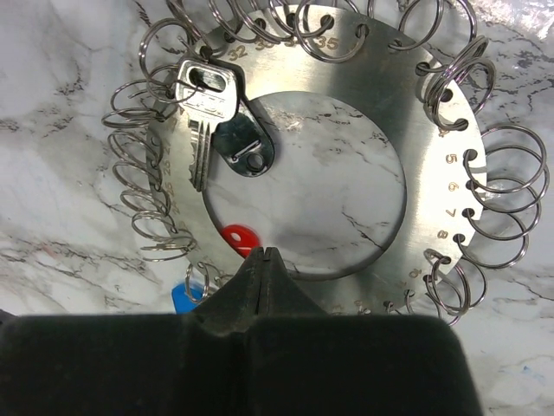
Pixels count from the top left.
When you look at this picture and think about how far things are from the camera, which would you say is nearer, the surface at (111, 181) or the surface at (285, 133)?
surface at (285, 133)
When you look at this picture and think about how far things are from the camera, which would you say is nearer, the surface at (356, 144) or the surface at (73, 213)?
surface at (356, 144)
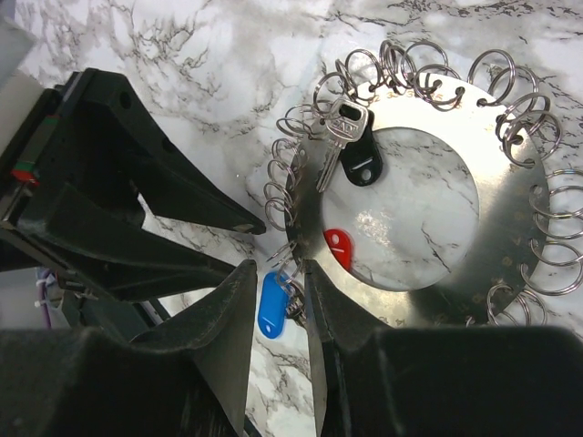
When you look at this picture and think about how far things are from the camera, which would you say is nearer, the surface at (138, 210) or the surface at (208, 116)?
surface at (138, 210)
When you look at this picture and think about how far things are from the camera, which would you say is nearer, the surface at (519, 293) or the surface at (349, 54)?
surface at (519, 293)
